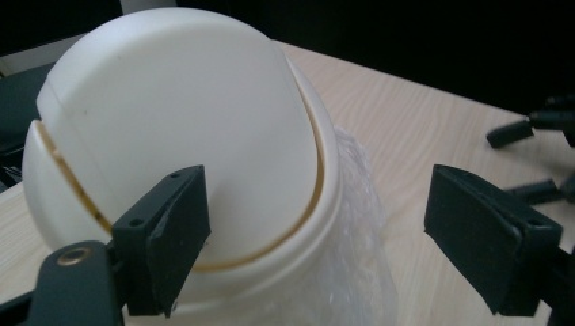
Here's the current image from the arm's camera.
Operator: What's the range from the camera to the spot at pixel (x=294, y=310)?
Robot: Approx. 219mm.
Operator: how about the spot at pixel (x=346, y=84), is it farther than 950mm from the camera
Return a boolean.
Robot: False
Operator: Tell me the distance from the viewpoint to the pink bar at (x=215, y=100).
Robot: I don't see any pink bar in this image.
